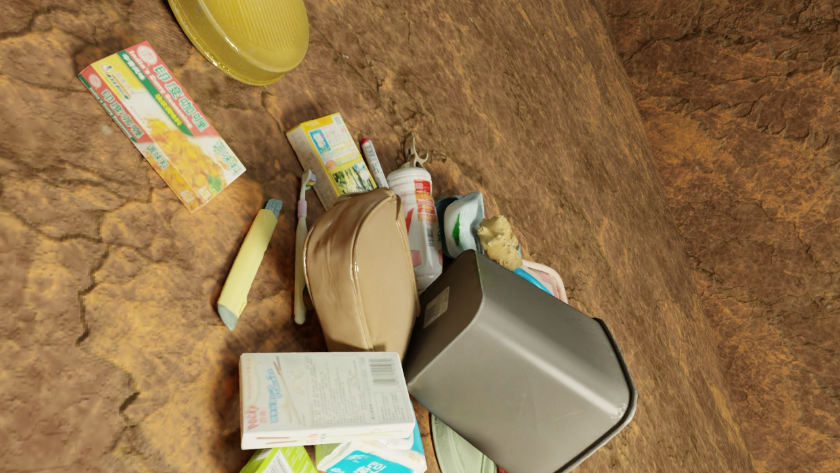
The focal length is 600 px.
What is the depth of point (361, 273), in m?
0.606
